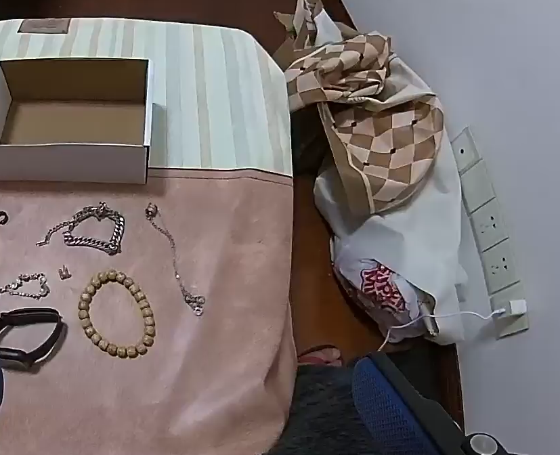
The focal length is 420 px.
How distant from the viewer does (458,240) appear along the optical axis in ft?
2.729

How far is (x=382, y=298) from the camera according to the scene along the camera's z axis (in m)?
0.781

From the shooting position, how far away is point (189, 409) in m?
0.342

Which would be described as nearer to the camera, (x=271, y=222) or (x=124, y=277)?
(x=124, y=277)

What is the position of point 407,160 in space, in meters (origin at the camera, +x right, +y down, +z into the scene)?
(0.268, -0.135, 0.833)

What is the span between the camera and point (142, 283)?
377 mm

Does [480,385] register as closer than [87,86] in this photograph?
No

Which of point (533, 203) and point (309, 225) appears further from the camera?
point (309, 225)

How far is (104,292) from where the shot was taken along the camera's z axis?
1.185 ft

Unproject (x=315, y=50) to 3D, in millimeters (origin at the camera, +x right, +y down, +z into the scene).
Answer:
(99, -406, 911)

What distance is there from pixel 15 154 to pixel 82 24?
27.5 centimetres

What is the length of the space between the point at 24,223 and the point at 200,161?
202mm

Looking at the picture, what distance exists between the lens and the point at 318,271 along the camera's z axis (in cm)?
95.7

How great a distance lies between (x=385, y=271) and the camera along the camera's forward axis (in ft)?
2.619

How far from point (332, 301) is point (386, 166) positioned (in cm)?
32.0

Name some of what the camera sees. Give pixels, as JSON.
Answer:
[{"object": "thin chain", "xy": [178, 263]}, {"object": "heavy silver link bracelet", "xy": [95, 231]}]

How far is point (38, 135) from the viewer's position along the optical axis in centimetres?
40.2

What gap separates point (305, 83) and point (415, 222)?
360 millimetres
